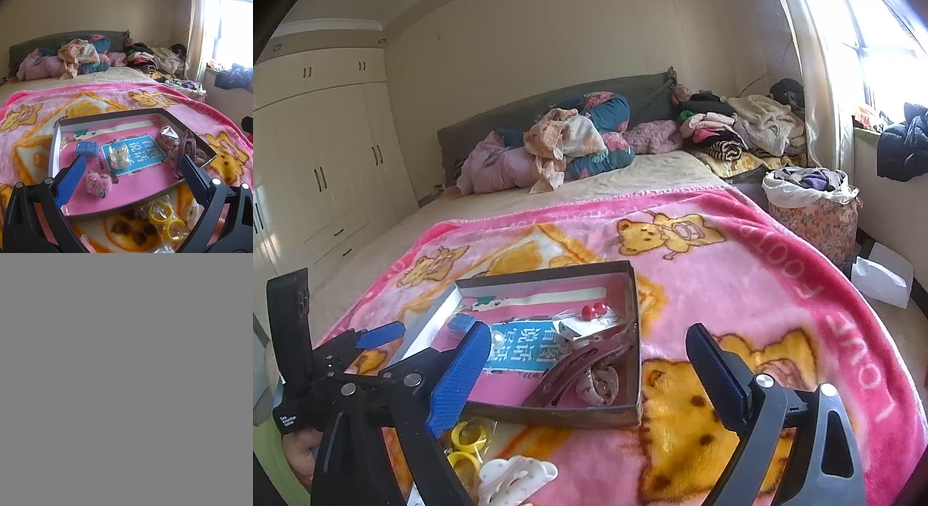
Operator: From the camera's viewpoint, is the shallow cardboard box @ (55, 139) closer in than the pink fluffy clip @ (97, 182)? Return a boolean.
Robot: false
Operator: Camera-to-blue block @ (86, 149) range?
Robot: I'd say 0.212 m.
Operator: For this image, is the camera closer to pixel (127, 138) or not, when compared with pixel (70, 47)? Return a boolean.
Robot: true
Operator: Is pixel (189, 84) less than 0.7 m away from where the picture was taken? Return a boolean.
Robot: false
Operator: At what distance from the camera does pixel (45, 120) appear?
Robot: I'd estimate 0.320 m.
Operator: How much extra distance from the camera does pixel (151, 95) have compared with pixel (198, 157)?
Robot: Pixel (151, 95) sits 0.363 m further back.
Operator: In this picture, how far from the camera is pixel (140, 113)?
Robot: About 0.346 m from the camera.
